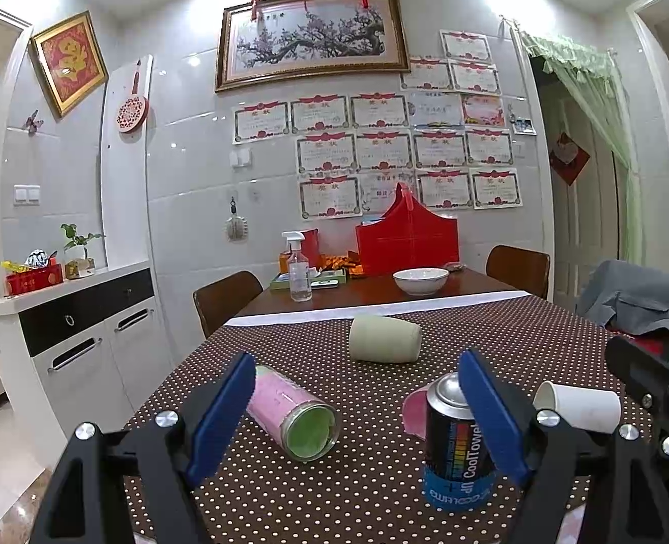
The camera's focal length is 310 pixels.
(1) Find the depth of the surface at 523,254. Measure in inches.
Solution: Somewhere near 40.7 in.
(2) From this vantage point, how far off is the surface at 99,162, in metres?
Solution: Roughly 1.374 m.
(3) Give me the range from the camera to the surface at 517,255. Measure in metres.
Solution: Around 1.073 m.
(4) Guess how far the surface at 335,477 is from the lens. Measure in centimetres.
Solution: It's 26.1 cm away.
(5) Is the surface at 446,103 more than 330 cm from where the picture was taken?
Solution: No
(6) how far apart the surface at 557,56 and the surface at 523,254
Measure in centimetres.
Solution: Close to 141.3 cm.
